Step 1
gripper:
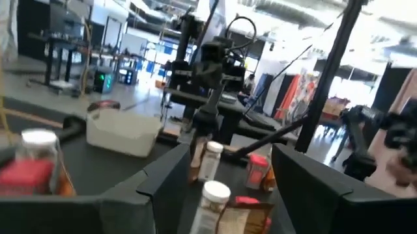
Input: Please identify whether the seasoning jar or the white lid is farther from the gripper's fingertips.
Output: The seasoning jar
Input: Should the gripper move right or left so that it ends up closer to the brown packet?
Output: Right
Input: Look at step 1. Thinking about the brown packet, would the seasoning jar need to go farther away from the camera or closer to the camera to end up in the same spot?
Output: Closer
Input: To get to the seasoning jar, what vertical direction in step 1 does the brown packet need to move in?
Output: Up
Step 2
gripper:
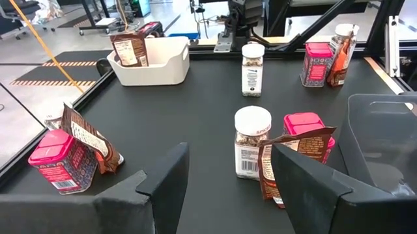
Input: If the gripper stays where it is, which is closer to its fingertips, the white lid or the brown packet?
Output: The white lid
